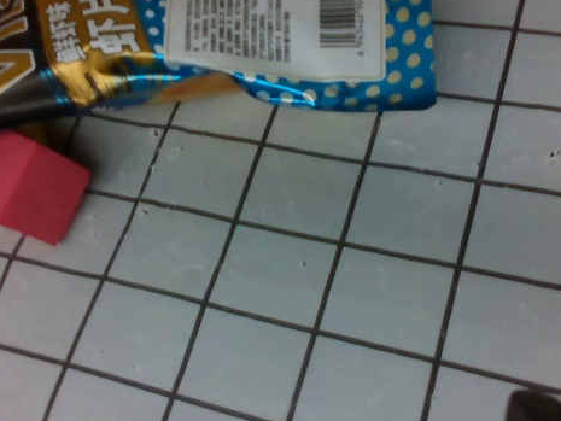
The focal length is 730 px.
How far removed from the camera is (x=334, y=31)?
29.6 cm

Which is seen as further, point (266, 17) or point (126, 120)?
point (126, 120)

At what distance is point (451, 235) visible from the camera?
0.292 metres

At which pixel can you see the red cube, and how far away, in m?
(18, 183), 0.288 m

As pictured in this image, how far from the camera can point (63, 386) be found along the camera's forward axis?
0.289 m

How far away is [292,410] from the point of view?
0.271 meters

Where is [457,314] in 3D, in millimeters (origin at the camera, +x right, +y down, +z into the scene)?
(67, 39, 277)

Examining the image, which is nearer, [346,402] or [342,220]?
[346,402]

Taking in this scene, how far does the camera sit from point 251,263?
0.987ft

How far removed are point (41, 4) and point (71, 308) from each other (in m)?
0.128

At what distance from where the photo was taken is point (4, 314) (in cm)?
30.9

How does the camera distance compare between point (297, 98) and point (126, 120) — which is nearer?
point (297, 98)

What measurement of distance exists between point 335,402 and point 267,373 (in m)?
0.029

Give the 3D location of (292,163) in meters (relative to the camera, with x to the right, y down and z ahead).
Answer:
(0.005, -0.020, 0.320)

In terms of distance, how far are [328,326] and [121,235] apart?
3.95 inches

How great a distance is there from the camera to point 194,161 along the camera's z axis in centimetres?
32.8

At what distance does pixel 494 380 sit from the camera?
0.866 feet

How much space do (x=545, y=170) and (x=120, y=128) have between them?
0.618 ft
